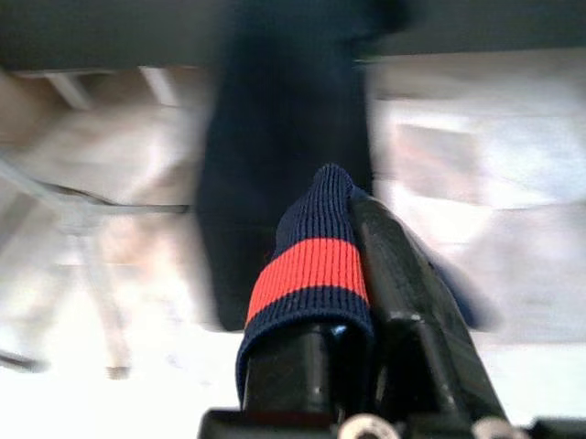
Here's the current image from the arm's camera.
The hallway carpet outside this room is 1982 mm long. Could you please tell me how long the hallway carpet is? The hallway carpet is 1982 mm long.
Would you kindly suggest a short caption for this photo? Robot gripper holding a striped knit fabric item
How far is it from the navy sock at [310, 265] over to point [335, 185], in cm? 3.0
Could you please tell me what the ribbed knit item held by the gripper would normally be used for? It looks like a sock or knit cuff, which is normally worn to keep part of the body warm and covered.
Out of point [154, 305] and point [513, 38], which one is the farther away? point [154, 305]
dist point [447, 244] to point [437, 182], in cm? 18.1
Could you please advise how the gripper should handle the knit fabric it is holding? It should grip the fabric firmly but gently, and avoid snagging or overstretching the ribbed knit.
